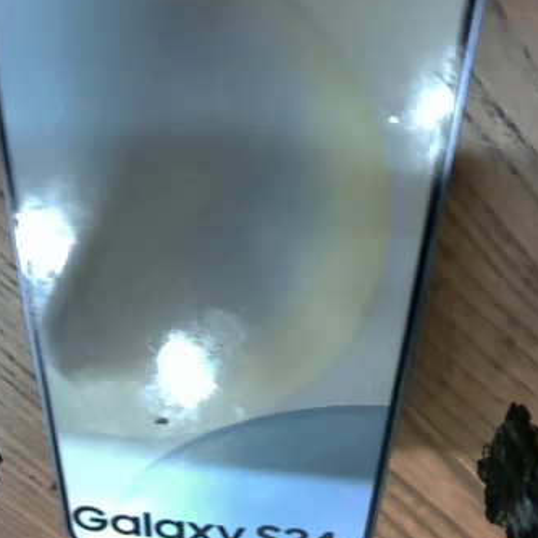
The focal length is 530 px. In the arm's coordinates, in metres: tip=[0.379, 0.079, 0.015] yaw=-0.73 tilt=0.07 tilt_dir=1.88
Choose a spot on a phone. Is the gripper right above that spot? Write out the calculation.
Phone: at (228, 99)
Going straight down, the gripper lands at: (249, 400)
Error right in the picture ≈ -0.003 m
Error up in the picture ≈ 0.059 m
Picture right, in the arm's axes = (cos(yaw), sin(yaw)) = (cos(-0.73), sin(-0.73)) = (0.745, -0.667)
Picture up, in the arm's axes = (-sin(yaw), cos(yaw)) = (0.667, 0.745)
Move = error right × picture right + error up × picture up = -0.003 × (0.745, -0.667) + 0.059 × (0.667, 0.745) = (0.037, 0.046) m
Target = tip + move = (0.379, 0.079) + (0.037, 0.046) = (0.416, 0.125) m
Distance to move = √(0.037² + 0.046²) = 0.059 m
Lined up (within 0.02 m)? 0.059 ≥ 0.02, so no
